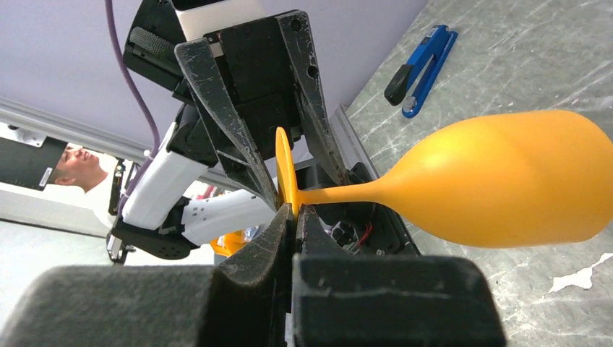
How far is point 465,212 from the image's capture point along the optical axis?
15.4cm

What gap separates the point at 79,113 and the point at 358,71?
59.4 cm

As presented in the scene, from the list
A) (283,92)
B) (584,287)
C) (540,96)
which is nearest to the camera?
(283,92)

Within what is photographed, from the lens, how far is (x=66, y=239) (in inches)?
110.68

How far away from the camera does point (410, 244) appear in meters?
0.44

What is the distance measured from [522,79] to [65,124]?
2.681ft

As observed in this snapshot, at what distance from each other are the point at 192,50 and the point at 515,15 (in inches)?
17.43

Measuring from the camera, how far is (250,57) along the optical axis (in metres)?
0.21

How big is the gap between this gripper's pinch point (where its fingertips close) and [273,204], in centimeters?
4.8

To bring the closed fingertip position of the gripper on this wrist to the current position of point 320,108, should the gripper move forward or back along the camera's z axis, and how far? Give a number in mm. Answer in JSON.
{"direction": "forward", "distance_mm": 55}

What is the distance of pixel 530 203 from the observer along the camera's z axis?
147 millimetres

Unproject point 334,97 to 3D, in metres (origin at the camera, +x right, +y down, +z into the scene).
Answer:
(0.051, -0.170, 0.719)

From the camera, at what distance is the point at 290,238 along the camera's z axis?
110mm

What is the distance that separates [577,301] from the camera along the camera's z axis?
27.6 centimetres

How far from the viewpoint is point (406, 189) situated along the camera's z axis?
164 mm

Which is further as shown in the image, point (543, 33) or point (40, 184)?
point (40, 184)

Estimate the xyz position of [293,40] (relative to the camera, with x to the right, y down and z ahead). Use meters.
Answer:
(-0.012, -0.088, 0.209)

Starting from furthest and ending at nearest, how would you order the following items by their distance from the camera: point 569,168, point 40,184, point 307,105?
point 40,184, point 307,105, point 569,168

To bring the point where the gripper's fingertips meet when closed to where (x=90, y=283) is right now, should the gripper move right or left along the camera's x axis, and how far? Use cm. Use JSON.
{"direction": "left", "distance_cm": 1.8}

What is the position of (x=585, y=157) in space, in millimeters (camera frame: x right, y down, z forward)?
(133, -7, 150)

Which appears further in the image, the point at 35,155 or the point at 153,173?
the point at 35,155

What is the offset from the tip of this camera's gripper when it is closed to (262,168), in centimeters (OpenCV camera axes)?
(-2.4, -2.1, 4.3)

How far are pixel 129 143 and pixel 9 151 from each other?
13.51 inches

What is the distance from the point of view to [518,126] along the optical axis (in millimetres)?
161

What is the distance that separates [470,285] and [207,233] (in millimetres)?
499

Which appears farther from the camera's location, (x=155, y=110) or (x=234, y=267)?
(x=155, y=110)

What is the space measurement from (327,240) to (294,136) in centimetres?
16.5
